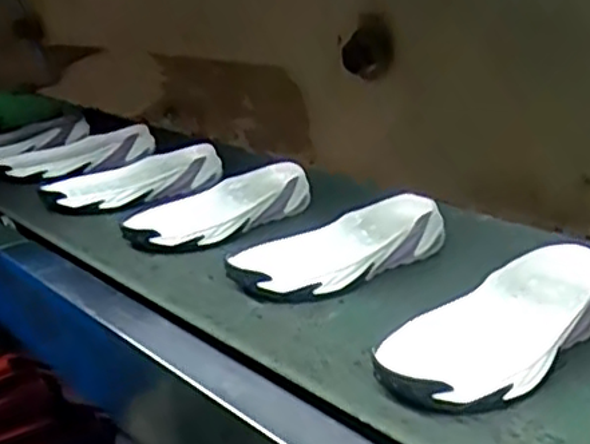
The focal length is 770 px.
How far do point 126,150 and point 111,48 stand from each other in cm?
46.2

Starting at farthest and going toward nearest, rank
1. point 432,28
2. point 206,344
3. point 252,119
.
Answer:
point 206,344
point 252,119
point 432,28

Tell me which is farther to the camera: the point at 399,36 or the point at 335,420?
the point at 335,420

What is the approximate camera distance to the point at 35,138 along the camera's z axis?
694 millimetres

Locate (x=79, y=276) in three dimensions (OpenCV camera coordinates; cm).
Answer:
(-16.3, 4.1, 57.9)

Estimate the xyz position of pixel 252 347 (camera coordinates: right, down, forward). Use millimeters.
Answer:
(-29, 83, 515)

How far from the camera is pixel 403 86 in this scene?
180 millimetres

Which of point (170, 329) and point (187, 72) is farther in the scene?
point (170, 329)

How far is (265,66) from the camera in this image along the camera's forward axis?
203 mm

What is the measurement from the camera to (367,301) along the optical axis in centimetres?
57.0

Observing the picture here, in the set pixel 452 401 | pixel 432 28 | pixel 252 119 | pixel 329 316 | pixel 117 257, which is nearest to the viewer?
pixel 432 28

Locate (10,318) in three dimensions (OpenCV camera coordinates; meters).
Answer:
(-0.260, 0.088, 0.697)

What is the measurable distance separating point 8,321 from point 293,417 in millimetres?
372

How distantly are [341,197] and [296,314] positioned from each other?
0.12m

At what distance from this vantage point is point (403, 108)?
0.18 m

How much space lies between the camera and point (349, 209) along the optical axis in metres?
0.62

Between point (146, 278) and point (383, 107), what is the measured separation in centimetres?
43.0

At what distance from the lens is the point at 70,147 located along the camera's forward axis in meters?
0.68

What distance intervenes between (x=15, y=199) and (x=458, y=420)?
40.2 centimetres

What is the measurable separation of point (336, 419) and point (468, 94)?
31.1 centimetres

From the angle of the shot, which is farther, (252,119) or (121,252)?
(121,252)

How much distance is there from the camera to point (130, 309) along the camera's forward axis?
1.774ft

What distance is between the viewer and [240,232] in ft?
2.11
